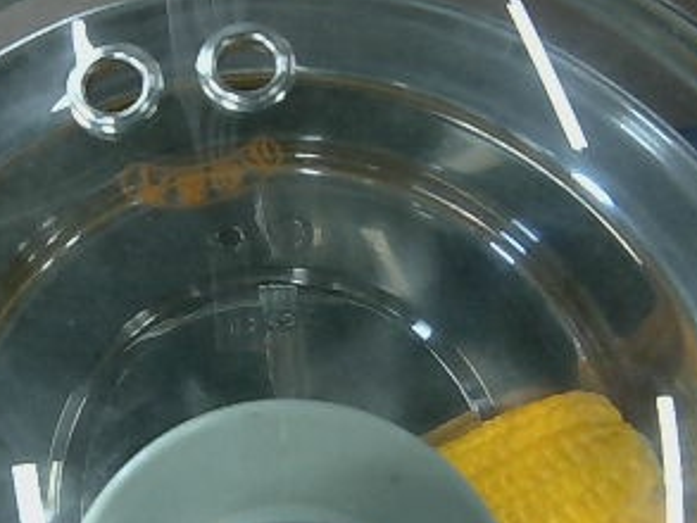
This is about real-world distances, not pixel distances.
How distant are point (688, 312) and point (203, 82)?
11.3 cm

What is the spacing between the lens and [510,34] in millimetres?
237

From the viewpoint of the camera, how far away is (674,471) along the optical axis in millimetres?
247

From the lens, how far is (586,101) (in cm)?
23.7

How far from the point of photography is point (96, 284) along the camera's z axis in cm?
24.4

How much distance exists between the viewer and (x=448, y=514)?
0.181 metres

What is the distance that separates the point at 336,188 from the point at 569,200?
0.163 feet

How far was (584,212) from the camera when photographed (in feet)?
0.791

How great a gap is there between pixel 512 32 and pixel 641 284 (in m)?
0.060

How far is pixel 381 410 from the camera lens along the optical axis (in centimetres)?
26.3

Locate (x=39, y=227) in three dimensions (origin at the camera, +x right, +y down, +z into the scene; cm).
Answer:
(-6.8, -0.8, 23.7)

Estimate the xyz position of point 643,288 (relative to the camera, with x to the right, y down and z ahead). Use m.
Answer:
(0.061, 0.006, 0.241)

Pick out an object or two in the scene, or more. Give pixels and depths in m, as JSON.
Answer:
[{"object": "corn", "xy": [557, 505], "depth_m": 0.232}]

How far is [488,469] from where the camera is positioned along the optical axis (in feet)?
0.830

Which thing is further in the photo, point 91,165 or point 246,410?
point 91,165

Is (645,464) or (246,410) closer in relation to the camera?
(246,410)

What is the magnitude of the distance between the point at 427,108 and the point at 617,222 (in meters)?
0.046

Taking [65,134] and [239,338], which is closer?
[65,134]
